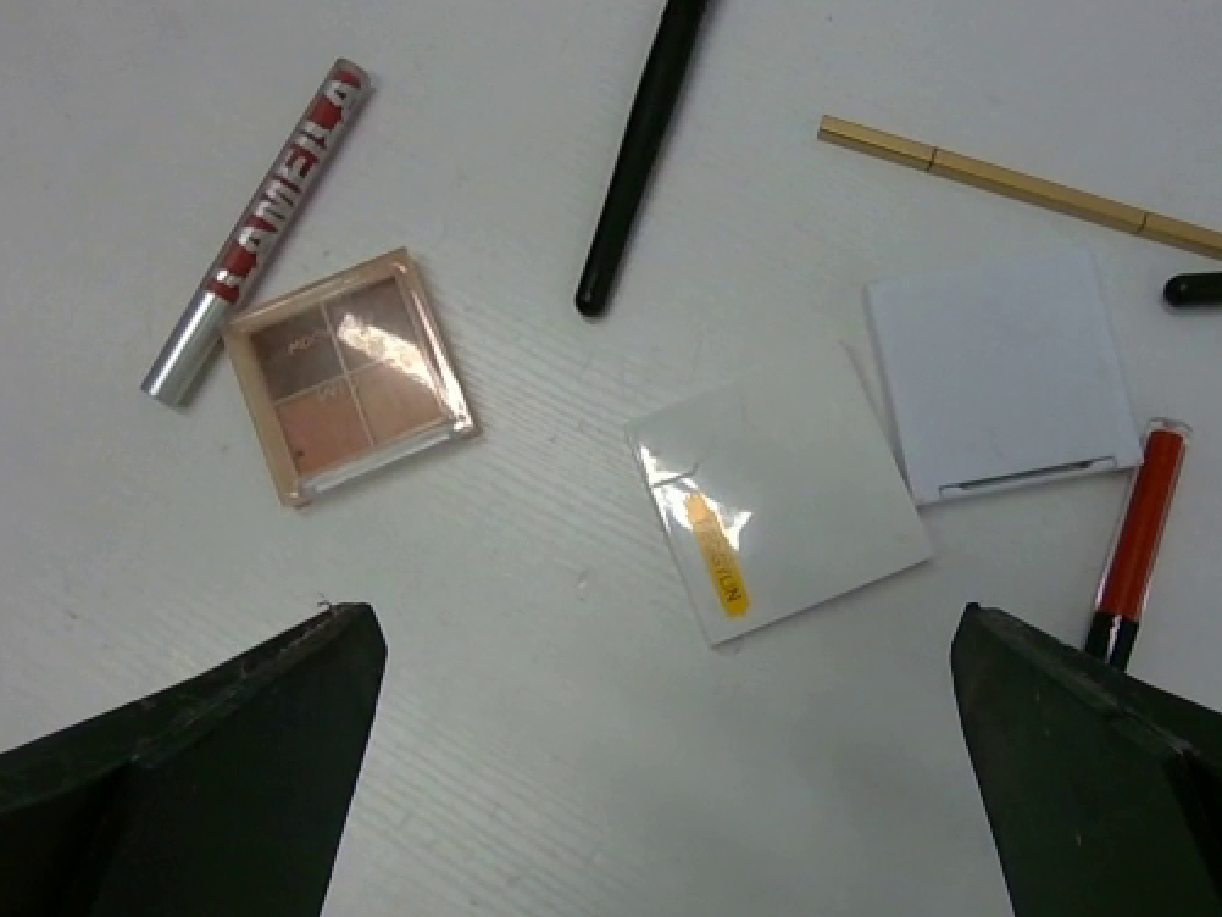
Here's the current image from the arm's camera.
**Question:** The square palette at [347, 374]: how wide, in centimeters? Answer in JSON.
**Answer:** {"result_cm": 6.8}

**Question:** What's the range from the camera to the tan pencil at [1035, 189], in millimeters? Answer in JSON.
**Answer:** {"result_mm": 320}

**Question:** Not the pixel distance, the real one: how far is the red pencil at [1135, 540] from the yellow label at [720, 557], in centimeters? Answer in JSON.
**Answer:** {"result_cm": 12.9}

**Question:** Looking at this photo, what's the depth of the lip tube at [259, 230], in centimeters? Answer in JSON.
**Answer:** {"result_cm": 32.0}

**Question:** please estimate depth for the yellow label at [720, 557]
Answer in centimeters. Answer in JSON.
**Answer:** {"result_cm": 30.0}

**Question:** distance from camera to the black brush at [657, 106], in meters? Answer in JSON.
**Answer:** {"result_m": 0.321}

